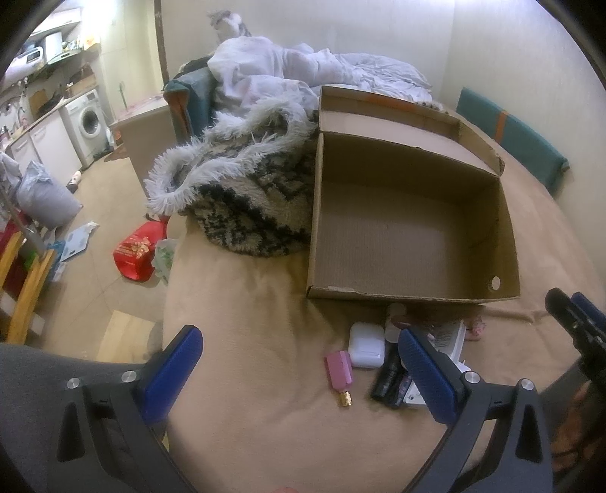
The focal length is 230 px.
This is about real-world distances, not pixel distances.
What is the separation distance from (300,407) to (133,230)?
1.22 meters

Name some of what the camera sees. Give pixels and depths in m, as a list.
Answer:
- pink bottle [339,372]: 0.229 m
- fringed rug [242,189]: 0.297 m
- white case [366,344]: 0.242 m

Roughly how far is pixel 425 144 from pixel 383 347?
0.28 metres

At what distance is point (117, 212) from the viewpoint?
109.8 cm

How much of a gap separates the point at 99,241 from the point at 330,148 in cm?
135.0

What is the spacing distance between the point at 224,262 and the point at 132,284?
786 mm

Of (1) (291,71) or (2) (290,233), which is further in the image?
(1) (291,71)

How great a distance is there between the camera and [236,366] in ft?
0.77

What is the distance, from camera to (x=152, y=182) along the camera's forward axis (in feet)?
1.07

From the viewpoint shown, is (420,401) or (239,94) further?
(239,94)

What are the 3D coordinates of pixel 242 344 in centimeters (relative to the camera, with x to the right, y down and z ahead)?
(-6.7, 9.9, 25.0)

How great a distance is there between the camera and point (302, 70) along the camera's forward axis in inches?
27.07

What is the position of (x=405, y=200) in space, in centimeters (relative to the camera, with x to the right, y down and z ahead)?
(16.6, -9.0, 33.8)

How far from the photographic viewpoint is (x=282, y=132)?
0.997 feet

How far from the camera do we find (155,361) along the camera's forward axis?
0.07 meters

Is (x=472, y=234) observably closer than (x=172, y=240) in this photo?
Yes

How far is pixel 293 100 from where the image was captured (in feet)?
0.95

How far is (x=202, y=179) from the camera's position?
301mm
